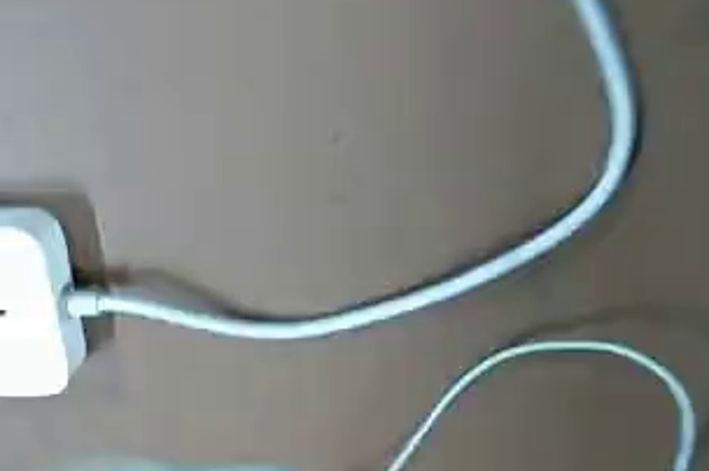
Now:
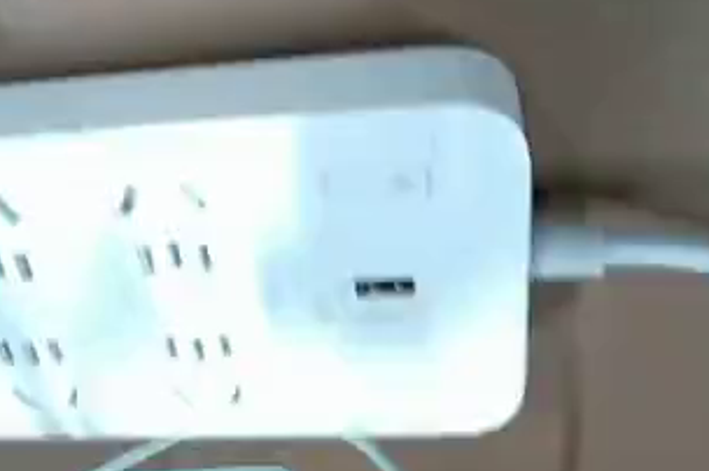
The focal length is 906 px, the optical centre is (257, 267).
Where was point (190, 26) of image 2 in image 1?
out of view
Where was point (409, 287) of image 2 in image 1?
[3, 313]
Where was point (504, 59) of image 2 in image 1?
[52, 212]
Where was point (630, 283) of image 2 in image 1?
[140, 328]
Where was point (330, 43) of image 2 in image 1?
out of view
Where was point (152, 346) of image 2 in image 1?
out of view
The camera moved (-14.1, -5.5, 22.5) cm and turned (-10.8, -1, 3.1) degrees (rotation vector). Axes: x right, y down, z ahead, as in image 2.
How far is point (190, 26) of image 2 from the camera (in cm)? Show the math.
Match in image 1: out of view, so can't triangulate
Depth ≈ 19.1 cm
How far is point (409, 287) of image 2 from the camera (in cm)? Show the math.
Match in image 1: (3, 313)
Lens distortion: small
Corrected for the turn = (3, 313) rotated by (10.8, 1, -3.1) degrees = (17, 155)
Disparity in x = 17 − 409 = -392 px
Pixels from centre = 17 − 257 = -240 px
Depth = (focal length × move right − pixels from centre × move ahead) / disparity = (906 × (-14.1) − (-240) × 22.5) / (-392) = (-12774.6 − (-5400)) / (-392) = -7374.6 / (-392) = 18.8 cm
